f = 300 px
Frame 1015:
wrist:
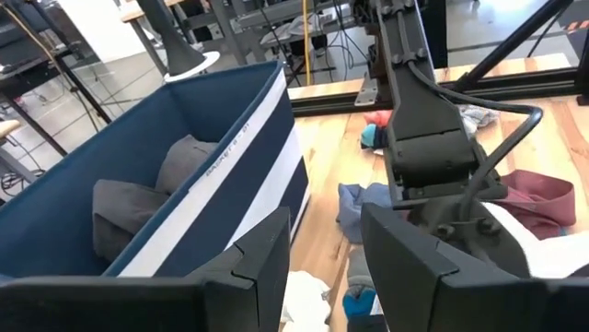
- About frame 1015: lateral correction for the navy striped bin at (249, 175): Left
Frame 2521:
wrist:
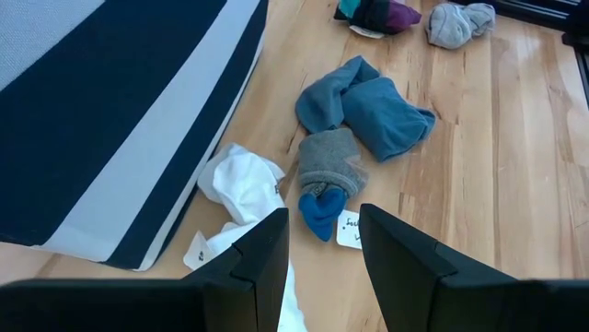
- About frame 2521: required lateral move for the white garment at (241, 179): Left
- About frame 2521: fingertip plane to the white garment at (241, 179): 174 millimeters
